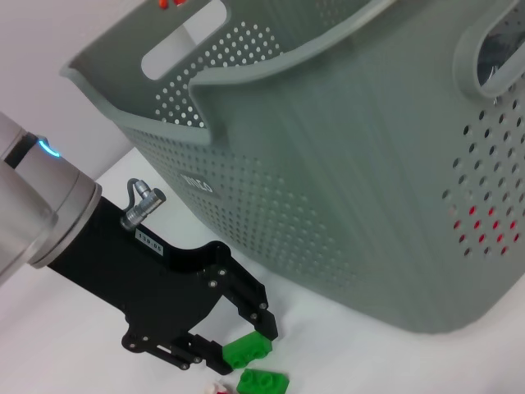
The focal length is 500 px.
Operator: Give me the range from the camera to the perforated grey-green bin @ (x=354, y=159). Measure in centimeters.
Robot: 20.1cm
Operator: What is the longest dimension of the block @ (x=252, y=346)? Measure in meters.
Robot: 0.033m
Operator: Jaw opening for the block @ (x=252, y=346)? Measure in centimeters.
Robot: 1.6cm
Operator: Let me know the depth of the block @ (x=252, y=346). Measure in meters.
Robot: 0.343m
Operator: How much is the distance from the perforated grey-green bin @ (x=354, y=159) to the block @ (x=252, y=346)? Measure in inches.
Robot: 7.5in
